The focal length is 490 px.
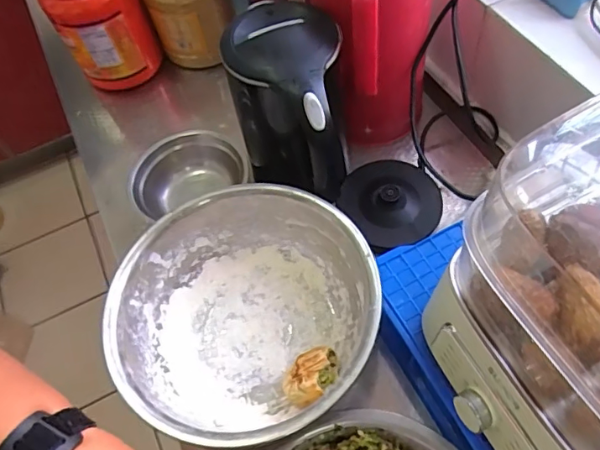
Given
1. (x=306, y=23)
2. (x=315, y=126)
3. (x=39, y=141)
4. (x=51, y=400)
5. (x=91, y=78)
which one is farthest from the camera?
(x=39, y=141)

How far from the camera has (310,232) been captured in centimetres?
63.6

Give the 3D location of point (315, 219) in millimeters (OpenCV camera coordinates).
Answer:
(20, -7, 613)

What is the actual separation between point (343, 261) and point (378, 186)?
14.4 centimetres

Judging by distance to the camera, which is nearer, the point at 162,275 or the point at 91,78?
the point at 162,275

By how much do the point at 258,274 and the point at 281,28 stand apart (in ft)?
1.02

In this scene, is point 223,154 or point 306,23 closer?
point 306,23

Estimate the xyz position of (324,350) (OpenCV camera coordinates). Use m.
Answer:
(0.028, 0.142, 0.556)

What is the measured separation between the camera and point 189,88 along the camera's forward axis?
0.93m

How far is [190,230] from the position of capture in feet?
2.06

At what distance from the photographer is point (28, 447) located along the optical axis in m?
0.31

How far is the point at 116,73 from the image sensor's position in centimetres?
85.1

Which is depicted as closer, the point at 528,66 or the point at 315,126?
the point at 315,126

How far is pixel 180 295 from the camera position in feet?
2.13

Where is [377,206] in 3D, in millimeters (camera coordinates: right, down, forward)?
(108, -25, 683)

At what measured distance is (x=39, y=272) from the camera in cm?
180.4

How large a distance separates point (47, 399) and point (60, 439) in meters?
0.04

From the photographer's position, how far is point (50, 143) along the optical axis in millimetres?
1873

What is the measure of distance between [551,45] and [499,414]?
0.44m

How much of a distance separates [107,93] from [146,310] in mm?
471

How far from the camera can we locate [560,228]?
0.39 m

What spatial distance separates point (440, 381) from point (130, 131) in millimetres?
693

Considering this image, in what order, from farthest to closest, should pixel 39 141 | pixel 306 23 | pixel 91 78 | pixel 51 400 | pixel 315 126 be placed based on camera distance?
pixel 39 141, pixel 91 78, pixel 306 23, pixel 315 126, pixel 51 400
